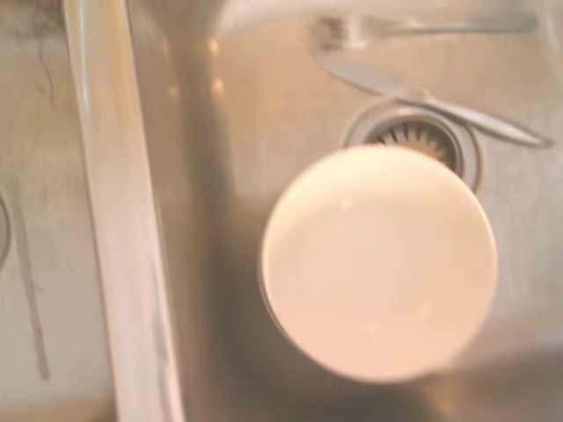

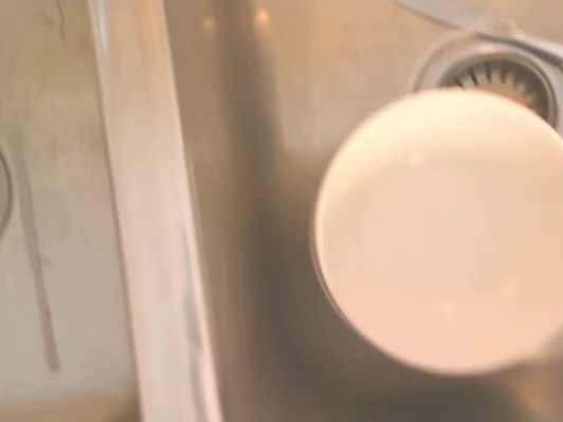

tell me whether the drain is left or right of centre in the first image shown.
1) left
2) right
2) right
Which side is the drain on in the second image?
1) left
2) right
2) right
